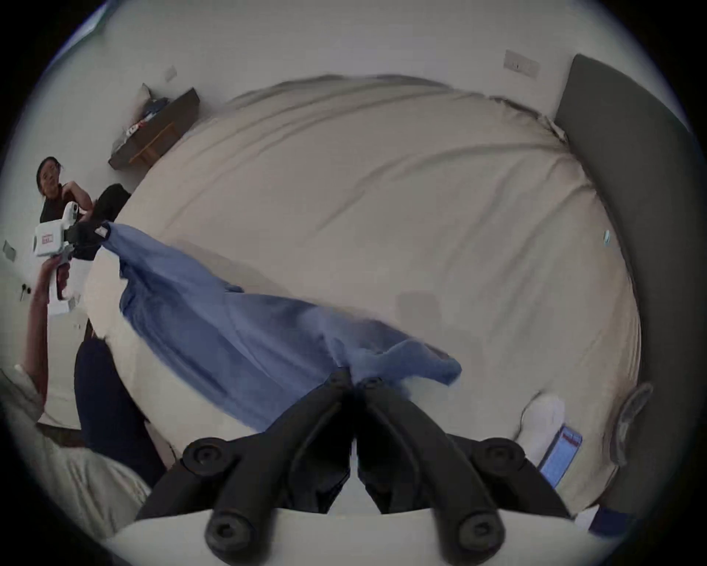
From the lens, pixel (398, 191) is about 34.3 centimeters away.
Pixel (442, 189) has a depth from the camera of 33.7 centimeters.
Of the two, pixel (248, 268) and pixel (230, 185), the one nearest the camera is pixel (248, 268).
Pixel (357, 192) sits 35.0 centimeters from the camera.
